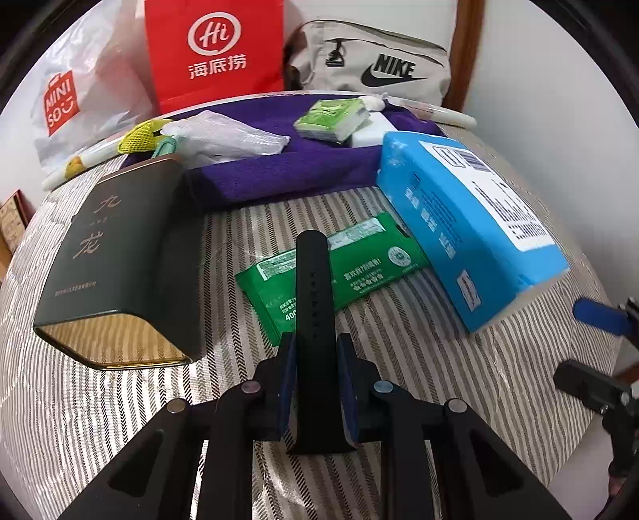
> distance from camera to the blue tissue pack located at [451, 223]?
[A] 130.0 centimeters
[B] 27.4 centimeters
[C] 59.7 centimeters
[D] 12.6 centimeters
D
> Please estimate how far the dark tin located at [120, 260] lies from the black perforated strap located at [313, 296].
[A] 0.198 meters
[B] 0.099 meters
B
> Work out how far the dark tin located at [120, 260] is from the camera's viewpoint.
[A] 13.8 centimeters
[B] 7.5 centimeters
B
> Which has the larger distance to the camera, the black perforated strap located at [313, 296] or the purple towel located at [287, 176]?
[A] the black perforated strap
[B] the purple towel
B
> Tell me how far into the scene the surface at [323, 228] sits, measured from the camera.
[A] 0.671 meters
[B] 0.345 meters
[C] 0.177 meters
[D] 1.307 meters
C
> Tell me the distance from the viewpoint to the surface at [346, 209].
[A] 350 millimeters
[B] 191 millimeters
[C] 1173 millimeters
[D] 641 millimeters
B
